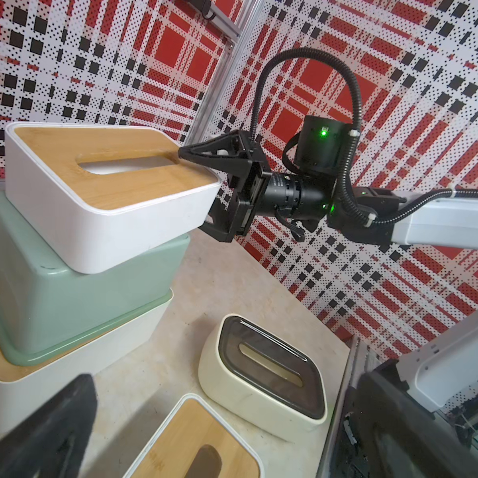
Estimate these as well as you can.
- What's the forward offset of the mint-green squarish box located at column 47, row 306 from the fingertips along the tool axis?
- 106 millimeters more.
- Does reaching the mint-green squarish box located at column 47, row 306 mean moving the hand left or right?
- Left.
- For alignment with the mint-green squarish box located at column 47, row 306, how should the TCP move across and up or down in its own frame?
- Aligning the claw with the mint-green squarish box located at column 47, row 306 in the end effector's frame takes 142 millimeters left and 55 millimeters down.
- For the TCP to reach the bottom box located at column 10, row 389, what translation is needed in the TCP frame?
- 180 millimeters left, 121 millimeters down and 85 millimeters forward, gripper frame.
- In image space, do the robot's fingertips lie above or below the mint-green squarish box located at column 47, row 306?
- The robot's fingertips appear below the mint-green squarish box located at column 47, row 306 in the shot.
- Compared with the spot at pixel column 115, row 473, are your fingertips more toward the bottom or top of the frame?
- The fingertips are closer to the top edge than the spot at pixel column 115, row 473.
